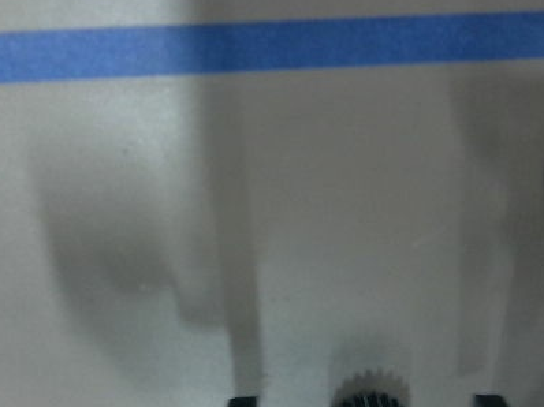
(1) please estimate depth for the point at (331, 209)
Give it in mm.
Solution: 156 millimetres.
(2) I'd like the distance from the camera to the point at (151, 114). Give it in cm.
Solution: 14.6 centimetres.
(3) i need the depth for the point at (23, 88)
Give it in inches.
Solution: 5.6 inches.
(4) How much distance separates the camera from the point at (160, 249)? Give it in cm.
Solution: 15.8 centimetres.
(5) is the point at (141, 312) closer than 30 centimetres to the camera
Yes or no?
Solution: Yes.
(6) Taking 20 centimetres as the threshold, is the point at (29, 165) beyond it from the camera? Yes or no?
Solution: No.
